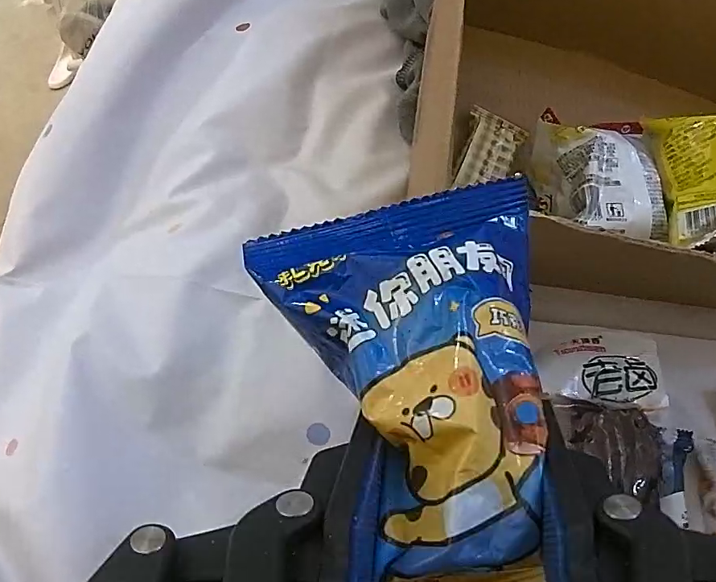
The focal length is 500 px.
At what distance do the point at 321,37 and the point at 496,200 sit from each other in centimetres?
26.7

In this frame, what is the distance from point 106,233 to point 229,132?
9.5cm

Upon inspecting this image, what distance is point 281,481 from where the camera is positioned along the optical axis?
204 mm

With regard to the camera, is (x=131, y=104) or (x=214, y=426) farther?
(x=131, y=104)

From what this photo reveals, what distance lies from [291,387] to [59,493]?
130 millimetres

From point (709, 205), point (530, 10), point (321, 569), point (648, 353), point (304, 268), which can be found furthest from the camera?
point (530, 10)

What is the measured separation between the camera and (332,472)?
0.296ft

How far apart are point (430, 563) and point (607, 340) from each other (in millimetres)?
191

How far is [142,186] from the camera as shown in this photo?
274 millimetres

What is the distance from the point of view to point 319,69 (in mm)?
311

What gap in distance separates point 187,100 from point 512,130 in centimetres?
20.7

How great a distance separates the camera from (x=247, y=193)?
0.269 m

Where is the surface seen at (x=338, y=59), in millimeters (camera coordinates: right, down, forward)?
(-19, -159, 317)

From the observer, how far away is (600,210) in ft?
0.711

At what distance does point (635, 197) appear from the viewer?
0.216 meters

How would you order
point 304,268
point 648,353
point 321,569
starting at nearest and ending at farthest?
point 321,569 → point 304,268 → point 648,353

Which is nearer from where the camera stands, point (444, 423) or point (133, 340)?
point (444, 423)

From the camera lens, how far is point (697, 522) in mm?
187

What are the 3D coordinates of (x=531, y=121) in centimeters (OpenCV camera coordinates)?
(10.4, -10.6, 28.0)

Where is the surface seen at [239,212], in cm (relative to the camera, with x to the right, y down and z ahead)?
(-6.5, -4.1, 26.1)

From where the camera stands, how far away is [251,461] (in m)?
0.207

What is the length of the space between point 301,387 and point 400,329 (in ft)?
0.433

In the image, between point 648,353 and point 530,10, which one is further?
point 530,10
